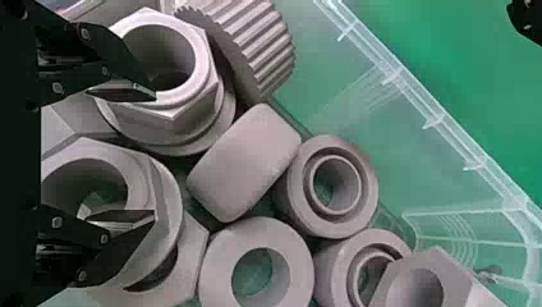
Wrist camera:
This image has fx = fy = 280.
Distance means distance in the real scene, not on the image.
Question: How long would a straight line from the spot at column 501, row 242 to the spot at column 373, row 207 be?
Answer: Around 11.0 cm

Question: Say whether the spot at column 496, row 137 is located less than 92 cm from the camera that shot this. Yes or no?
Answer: Yes

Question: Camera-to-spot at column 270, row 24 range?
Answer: Around 21.6 cm

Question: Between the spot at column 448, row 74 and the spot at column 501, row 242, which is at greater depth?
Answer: The spot at column 448, row 74

